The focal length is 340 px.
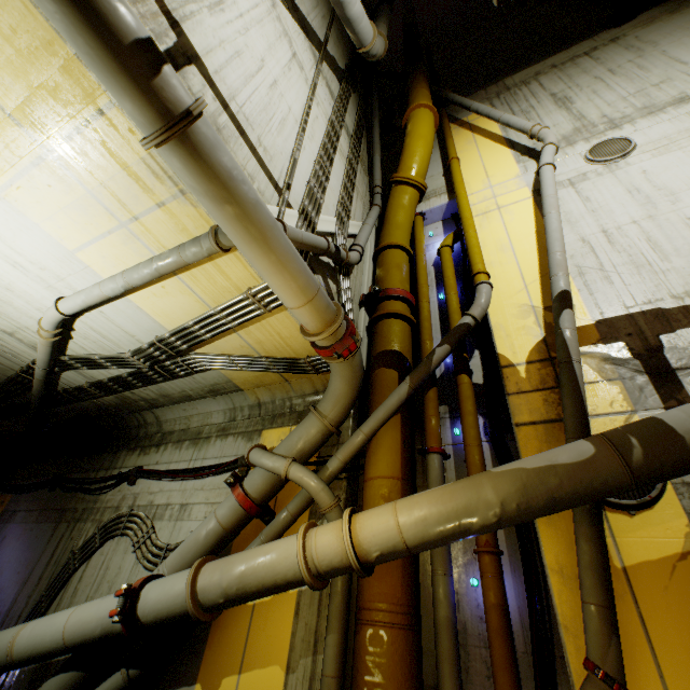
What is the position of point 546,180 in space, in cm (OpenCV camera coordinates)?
(372, -304, 639)

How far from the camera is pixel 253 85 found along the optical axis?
16.3 ft

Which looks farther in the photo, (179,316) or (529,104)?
(529,104)

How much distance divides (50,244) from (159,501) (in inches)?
190

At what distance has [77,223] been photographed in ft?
13.5

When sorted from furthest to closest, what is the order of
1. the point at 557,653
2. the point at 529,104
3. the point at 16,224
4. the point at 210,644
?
the point at 529,104, the point at 210,644, the point at 16,224, the point at 557,653

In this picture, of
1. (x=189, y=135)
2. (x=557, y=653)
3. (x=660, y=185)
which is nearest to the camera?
(x=189, y=135)

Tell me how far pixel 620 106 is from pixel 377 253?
20.6ft

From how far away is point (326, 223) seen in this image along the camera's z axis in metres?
6.09

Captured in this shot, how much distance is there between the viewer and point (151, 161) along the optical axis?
3457 mm

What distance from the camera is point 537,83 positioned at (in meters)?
10.1

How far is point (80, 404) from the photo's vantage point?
8117 mm

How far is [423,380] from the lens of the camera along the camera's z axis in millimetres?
5258

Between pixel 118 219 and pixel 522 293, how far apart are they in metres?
5.93

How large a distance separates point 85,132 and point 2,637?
21.4 feet

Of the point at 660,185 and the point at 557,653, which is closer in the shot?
the point at 557,653

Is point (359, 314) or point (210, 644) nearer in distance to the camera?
point (210, 644)

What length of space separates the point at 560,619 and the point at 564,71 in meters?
12.9

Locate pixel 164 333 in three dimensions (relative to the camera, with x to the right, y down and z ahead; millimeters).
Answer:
(-2879, -180, 5500)

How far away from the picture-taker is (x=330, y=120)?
760 centimetres

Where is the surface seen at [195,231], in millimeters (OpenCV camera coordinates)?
(-1753, -1335, 4051)

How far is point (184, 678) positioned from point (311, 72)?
10.7 metres

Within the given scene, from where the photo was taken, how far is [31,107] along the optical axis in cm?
317
